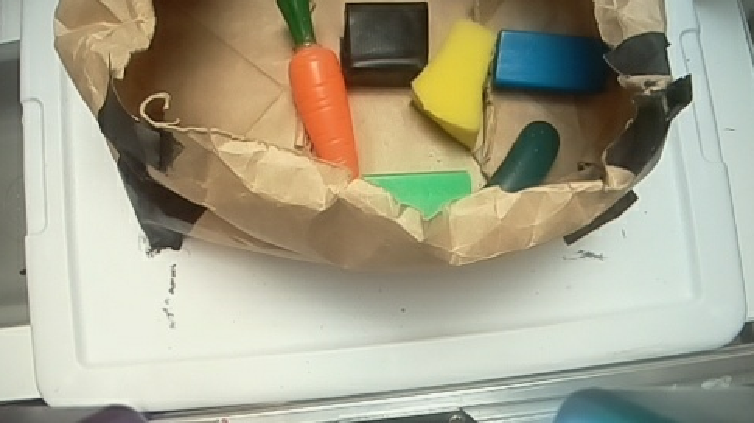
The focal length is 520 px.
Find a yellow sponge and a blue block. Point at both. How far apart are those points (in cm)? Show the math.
Yellow sponge: at (446, 86), depth ≈ 27.3 cm
Blue block: at (554, 62), depth ≈ 27.7 cm
Offset in the image plane ≈ 6.3 cm
Depth offset = 27.7 − 27.3 = 0.4 cm
Distance = √(offset in the image plane² + depth offset²) = √(6.3² + 0.4²) = 6.3 cm
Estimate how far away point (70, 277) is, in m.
0.292
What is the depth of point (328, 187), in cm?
18.7
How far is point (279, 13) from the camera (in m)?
0.305
